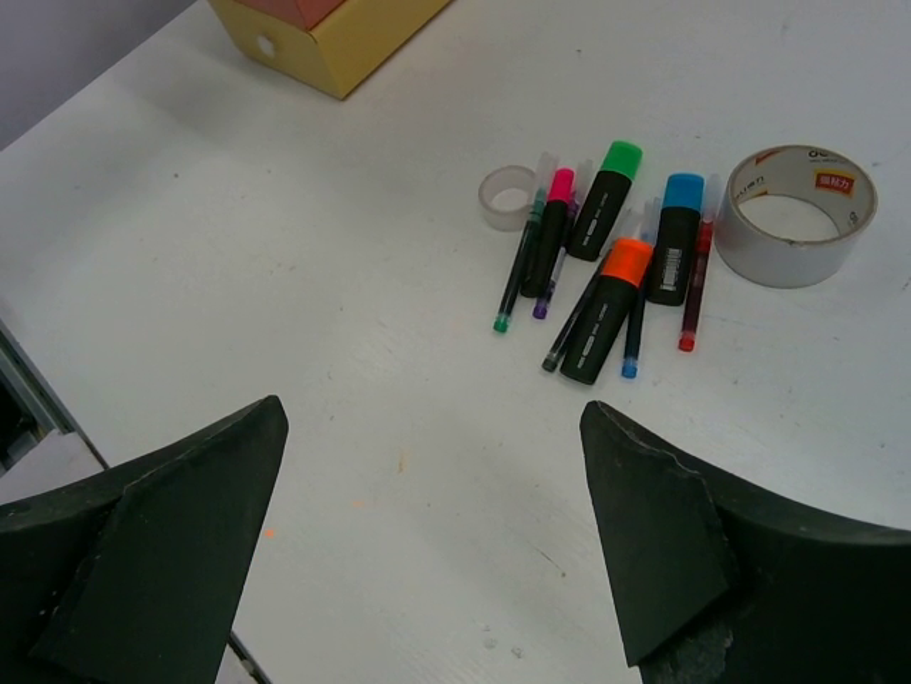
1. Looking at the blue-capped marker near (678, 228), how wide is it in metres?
0.025 m.
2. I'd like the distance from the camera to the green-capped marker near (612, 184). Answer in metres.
0.415 m.
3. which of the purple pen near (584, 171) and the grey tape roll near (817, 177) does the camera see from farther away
The purple pen.
